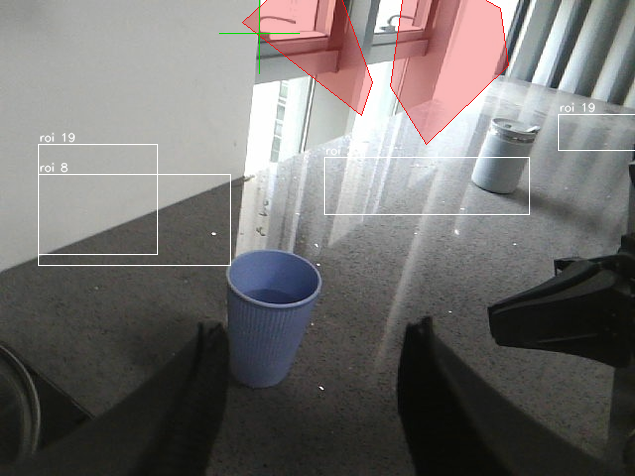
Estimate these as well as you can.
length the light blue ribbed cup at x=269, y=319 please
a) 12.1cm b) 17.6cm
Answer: a
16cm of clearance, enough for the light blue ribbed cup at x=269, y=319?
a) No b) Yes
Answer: b
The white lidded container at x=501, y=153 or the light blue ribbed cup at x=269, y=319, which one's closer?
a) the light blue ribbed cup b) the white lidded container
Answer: a
